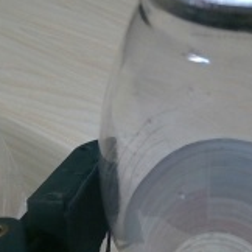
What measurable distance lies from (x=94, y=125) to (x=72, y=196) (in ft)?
0.799

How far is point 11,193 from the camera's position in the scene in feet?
0.572

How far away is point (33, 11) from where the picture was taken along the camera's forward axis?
1.506 ft

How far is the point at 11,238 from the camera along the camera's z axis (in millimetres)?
66

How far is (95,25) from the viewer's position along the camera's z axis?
1.384 feet

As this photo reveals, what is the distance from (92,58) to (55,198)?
323 mm

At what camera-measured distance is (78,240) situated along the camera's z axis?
0.242 ft

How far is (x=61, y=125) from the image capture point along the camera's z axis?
0.322 meters

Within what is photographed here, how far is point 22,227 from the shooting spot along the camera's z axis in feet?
0.229

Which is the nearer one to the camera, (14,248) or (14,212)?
(14,248)

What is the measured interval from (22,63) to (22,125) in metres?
0.092

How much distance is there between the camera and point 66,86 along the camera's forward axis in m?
0.356

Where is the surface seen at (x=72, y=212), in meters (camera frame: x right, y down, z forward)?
(-0.010, 0.018, 0.072)

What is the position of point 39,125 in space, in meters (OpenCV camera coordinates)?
(-0.075, 0.000, 0.325)

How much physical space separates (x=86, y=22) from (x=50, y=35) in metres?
0.045

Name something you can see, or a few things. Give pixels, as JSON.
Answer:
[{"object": "clear plastic bottle", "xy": [235, 184]}]
